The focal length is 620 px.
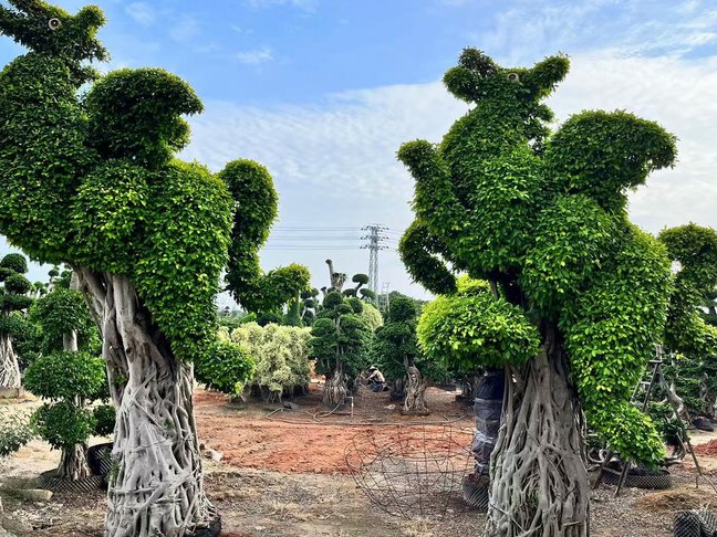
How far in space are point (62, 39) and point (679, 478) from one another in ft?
39.9

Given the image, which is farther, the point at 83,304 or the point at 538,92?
the point at 83,304

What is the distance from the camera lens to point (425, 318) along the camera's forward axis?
733cm

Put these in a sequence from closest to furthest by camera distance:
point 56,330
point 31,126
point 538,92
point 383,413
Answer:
point 31,126, point 538,92, point 56,330, point 383,413

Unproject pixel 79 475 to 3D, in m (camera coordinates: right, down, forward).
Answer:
(-4.40, 3.26, 9.70)

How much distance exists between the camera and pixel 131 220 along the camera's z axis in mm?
6167

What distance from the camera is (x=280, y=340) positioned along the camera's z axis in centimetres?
2212

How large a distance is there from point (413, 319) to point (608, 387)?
15.0m

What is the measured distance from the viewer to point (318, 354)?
2170 cm

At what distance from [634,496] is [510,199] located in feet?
21.3

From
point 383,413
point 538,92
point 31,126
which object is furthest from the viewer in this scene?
point 383,413

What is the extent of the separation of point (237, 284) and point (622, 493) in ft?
24.0

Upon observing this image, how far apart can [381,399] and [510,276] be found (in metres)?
17.6

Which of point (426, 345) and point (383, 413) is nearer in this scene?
point (426, 345)

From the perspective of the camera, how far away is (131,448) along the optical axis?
6527 millimetres

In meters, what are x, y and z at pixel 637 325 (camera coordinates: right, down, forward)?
(2.67, 0.54, 6.11)

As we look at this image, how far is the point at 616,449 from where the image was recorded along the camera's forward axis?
606cm

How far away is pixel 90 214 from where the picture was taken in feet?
20.0

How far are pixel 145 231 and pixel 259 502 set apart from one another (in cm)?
517

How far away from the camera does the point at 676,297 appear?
7048 mm

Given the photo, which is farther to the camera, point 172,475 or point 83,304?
point 83,304

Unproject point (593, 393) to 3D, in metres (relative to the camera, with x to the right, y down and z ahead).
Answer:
(2.27, 1.21, 6.18)

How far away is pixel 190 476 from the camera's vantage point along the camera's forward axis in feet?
22.4
